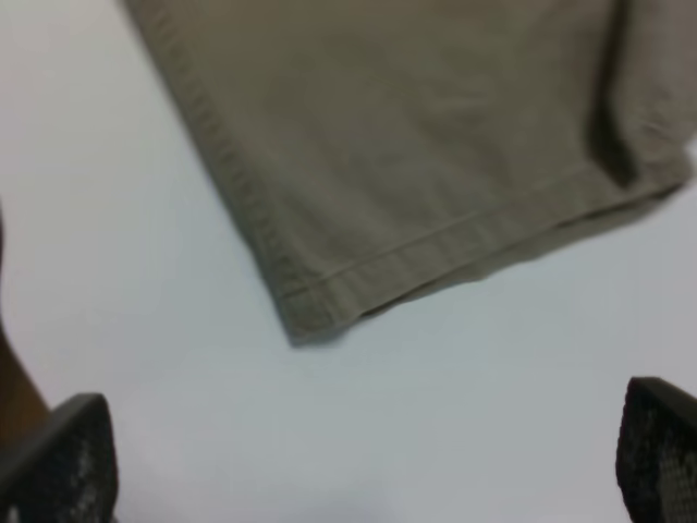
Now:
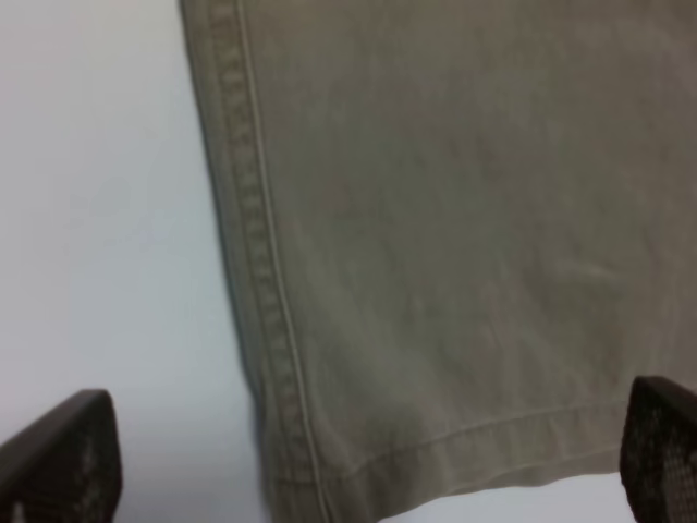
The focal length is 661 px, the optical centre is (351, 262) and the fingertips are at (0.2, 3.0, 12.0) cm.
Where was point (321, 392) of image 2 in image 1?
[291, 226]
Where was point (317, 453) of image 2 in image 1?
[301, 266]
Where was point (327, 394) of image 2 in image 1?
[296, 227]
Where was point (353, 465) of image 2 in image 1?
[330, 272]
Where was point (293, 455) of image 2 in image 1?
[284, 272]
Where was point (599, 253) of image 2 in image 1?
[461, 87]
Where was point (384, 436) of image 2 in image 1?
[347, 251]
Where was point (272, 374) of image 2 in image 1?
[255, 220]
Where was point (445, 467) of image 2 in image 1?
[403, 270]
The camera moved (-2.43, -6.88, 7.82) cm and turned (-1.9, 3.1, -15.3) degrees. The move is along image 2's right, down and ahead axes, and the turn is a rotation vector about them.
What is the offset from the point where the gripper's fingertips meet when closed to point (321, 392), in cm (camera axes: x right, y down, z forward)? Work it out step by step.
Match in image 1: (291, 226)
Lens distortion: small
Corrected for the turn = (291, 226) rotated by (1.9, -3.1, 15.3) degrees = (270, 184)
Parallax in y = 184 - 392 = -208 px
Pixels from centre = 184 - 262 = -78 px
Depth = (focal length * move down - pixels from centre * move ahead) / parallax = (661 * (-6.88) - (-78) * 7.82) / (-208) = (-4547.68 - (-609.96)) / (-208) = -3937.72 / (-208) = 18.9 cm
Right of the camera = (x - centre x) * depth / focal length = (321 - 351) * 18.9 / 661 = -0.9 cm
Down from the camera = (y - centre y) * depth / focal length = (392 - 262) * 18.9 / 661 = 3.7 cm
Offset = (right, down, depth) - fingertips = (-0.9, 3.7, 18.9) - (0.2, 3.0, 12.0) = (-1.1, 0.7, 6.9) cm
Would the fingertips close on that exact spot? no
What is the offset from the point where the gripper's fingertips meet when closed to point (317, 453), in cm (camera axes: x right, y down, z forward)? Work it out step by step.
Match in image 1: (301, 266)
Lens distortion: small
Corrected for the turn = (301, 266) rotated by (1.9, -3.1, 15.3) degrees = (269, 226)
Parallax in y = 226 - 453 = -227 px
Pixels from centre = 226 - 262 = -36 px
Depth = (focal length * move down - pixels from centre * move ahead) / parallax = (661 * (-6.88) - (-36) * 7.82) / (-227) = (-4547.68 - (-281.52)) / (-227) = -4266.16 / (-227) = 18.8 cm
Right of the camera = (x - centre x) * depth / focal length = (317 - 351) * 18.8 / 661 = -1.0 cm
Down from the camera = (y - centre y) * depth / focal length = (453 - 262) * 18.8 / 661 = 5.4 cm
Offset = (right, down, depth) - fingertips = (-1.0, 5.4, 18.8) - (0.2, 3.0, 12.0) = (-1.2, 2.4, 6.8) cm
Would the fingertips close on that exact spot? no
